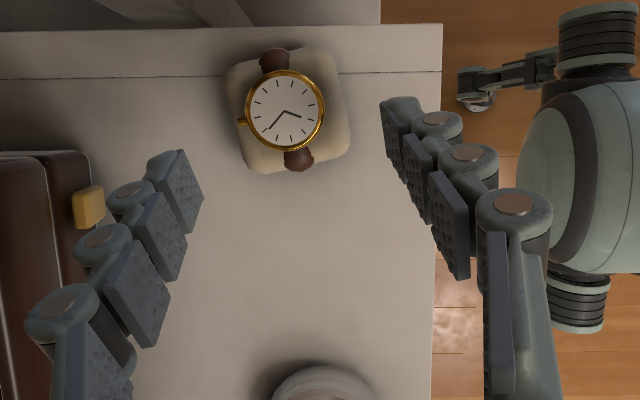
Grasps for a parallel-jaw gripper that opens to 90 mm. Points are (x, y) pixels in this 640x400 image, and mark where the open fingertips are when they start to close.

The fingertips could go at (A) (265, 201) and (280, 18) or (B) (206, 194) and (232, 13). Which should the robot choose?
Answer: A

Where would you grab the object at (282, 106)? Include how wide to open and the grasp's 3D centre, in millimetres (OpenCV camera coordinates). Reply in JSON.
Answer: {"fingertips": [[214, 126], [365, 95]], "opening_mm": 72, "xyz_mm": [-14, -41, 202]}

